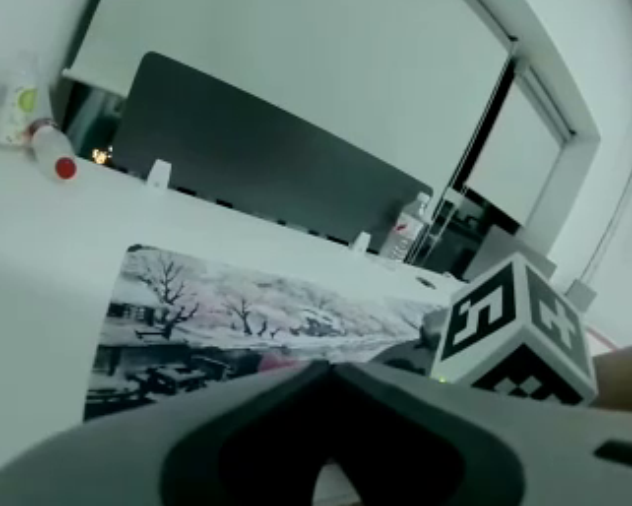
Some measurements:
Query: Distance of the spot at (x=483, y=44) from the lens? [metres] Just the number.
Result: 0.863
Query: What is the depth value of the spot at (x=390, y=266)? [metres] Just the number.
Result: 0.810
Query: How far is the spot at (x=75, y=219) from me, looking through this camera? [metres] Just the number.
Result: 0.347
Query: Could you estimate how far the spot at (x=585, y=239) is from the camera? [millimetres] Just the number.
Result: 1642
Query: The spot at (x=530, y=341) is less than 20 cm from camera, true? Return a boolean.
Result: True
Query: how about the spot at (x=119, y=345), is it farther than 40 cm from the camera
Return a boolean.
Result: False
